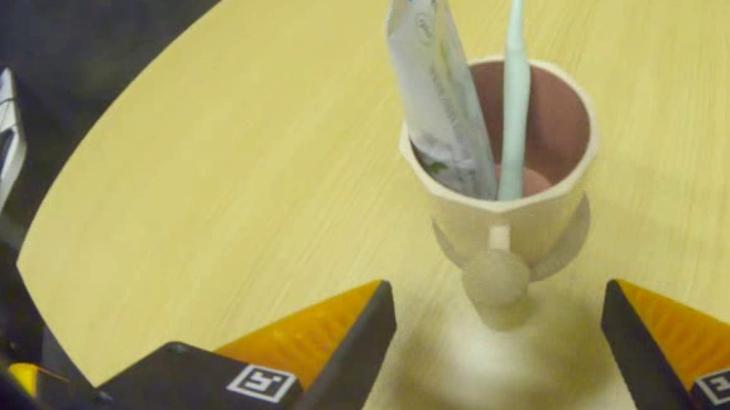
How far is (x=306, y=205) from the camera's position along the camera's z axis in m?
0.29

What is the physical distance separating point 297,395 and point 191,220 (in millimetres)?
263

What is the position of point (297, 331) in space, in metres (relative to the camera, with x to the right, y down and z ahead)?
(-0.024, 0.047, 0.126)

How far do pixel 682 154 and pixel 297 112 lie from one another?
0.996ft

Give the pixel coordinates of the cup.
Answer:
(555, 138)

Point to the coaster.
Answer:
(570, 239)

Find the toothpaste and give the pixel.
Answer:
(435, 85)

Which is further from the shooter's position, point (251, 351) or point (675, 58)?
point (675, 58)

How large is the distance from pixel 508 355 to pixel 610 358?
5.7 centimetres

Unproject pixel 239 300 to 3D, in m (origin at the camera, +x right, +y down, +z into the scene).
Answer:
(-0.093, 0.079, 0.272)

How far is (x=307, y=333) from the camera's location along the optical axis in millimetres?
124

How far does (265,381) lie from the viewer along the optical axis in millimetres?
89

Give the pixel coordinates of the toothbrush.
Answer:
(517,47)

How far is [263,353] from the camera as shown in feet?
0.36

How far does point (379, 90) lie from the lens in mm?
320

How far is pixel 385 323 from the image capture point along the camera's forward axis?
0.15 meters

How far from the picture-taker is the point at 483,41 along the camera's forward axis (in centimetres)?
31.1

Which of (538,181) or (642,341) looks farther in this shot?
(538,181)

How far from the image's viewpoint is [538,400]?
0.607 ft

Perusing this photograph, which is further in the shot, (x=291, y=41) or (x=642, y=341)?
(x=291, y=41)

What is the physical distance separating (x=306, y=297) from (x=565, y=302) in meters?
0.16
